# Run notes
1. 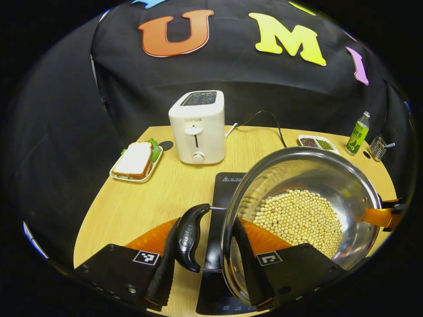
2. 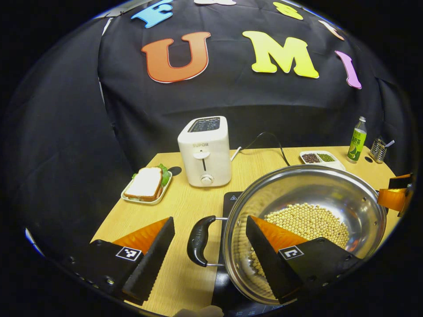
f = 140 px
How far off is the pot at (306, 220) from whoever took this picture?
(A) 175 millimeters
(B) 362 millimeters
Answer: A
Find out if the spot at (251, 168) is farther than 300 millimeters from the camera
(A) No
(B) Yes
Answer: B
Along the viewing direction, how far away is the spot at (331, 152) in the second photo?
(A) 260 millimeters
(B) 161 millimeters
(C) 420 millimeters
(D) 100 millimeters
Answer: C
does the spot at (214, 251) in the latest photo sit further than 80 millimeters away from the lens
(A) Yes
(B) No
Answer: A
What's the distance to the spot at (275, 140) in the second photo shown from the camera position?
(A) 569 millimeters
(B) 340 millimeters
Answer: A
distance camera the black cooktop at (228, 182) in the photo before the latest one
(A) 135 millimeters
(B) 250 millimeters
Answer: B
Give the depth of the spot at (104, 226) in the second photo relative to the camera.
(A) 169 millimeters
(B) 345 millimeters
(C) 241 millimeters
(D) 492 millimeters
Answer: C
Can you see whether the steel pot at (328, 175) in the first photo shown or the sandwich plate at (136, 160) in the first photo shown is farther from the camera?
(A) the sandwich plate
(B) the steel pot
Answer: A
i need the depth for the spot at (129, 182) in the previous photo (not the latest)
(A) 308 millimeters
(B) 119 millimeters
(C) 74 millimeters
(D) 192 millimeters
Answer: A
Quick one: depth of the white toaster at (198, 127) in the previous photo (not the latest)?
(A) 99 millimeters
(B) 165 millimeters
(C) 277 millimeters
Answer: C
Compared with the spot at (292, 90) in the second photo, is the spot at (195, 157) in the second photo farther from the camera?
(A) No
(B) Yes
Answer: A
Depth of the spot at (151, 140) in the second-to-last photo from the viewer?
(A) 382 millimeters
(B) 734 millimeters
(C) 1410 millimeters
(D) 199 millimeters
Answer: A
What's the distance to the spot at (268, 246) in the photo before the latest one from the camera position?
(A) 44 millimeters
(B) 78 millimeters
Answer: B
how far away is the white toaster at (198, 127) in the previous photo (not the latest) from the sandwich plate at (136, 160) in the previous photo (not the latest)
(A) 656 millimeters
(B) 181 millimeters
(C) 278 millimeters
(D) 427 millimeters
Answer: B
